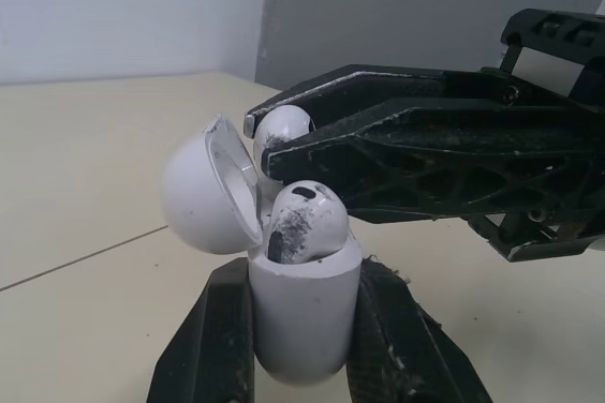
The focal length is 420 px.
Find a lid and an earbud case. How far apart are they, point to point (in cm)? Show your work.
Lid: pixel (206, 188), depth ≈ 6.7 cm
Earbud case: pixel (303, 327), depth ≈ 7.2 cm
Offset in the image plane ≈ 2.8 cm
Depth offset = 7.2 − 6.7 = 0.5 cm
Distance = √(offset in the image plane² + depth offset²) = √(2.8² + 0.5²) = 2.8 cm
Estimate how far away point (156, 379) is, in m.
0.062
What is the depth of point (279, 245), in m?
0.071
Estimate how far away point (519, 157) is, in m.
0.086
